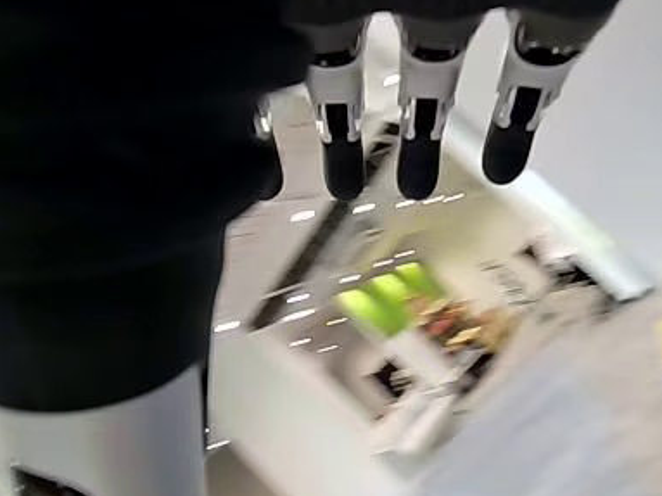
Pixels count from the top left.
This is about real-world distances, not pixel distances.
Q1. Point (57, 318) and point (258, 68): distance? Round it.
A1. 6 inches

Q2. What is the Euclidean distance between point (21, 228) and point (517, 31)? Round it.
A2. 4 inches

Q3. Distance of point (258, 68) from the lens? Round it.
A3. 3 inches

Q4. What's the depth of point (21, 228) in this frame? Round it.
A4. 3 inches

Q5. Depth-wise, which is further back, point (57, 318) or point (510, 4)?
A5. point (57, 318)

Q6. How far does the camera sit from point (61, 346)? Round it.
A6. 7 inches

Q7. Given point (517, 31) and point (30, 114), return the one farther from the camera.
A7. point (517, 31)

